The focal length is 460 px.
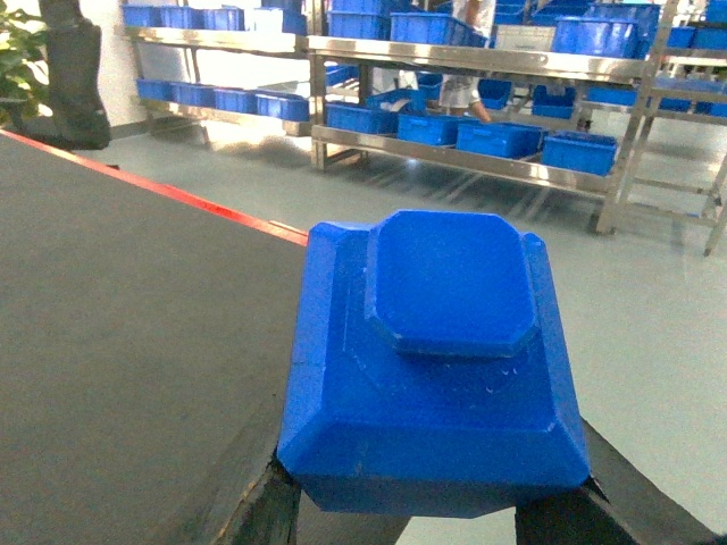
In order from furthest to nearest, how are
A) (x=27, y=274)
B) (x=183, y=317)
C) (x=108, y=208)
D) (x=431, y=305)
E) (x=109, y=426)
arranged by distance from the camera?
(x=108, y=208), (x=27, y=274), (x=183, y=317), (x=109, y=426), (x=431, y=305)

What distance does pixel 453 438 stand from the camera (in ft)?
0.211

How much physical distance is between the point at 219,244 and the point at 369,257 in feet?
1.945

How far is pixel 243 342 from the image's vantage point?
43.7 cm

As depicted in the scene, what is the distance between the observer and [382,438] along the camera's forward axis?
0.064 metres

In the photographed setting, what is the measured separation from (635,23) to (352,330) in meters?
2.626

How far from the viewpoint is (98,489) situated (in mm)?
296

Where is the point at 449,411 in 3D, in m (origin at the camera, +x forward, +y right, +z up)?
(0.064, 0.010, -0.018)

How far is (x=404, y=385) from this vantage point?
0.065 metres

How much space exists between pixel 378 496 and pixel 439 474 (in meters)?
0.013

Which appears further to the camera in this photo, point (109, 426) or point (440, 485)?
point (109, 426)

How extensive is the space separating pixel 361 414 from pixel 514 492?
29 millimetres

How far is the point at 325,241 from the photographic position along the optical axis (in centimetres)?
8.1

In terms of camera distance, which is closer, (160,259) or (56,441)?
(56,441)

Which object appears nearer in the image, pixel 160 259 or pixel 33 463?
pixel 33 463

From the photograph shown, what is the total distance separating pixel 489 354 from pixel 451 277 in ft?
0.039

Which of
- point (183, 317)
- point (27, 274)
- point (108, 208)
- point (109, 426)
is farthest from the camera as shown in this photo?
point (108, 208)

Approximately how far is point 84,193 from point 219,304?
458mm

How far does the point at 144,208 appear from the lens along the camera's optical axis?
722 mm

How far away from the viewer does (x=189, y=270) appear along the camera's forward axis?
0.556 m

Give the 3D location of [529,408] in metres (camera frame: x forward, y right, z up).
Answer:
(0.065, 0.022, -0.017)

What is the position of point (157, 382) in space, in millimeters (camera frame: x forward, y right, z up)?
(386, -183, -82)

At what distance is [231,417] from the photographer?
35.6cm
